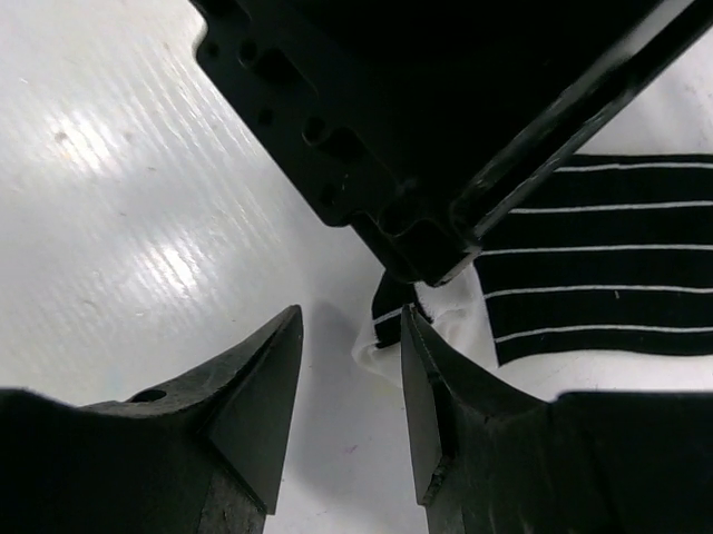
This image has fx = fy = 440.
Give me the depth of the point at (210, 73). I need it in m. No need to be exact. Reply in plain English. From where the picture was taken, the point at (210, 73) is about 0.09 m away.
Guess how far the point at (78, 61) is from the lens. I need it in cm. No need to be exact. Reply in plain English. Looking through the camera, the point at (78, 61) is about 16 cm away.
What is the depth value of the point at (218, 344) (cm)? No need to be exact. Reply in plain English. Relative to the camera, the point at (218, 344) sits at a depth of 16 cm.
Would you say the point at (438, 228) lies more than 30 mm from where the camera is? yes
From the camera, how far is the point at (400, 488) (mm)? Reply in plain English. The point at (400, 488) sits 173 mm from the camera.
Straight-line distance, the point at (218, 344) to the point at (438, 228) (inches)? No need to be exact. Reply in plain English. In the real scene, the point at (218, 344) and the point at (438, 228) are separated by 5 in, point to point.
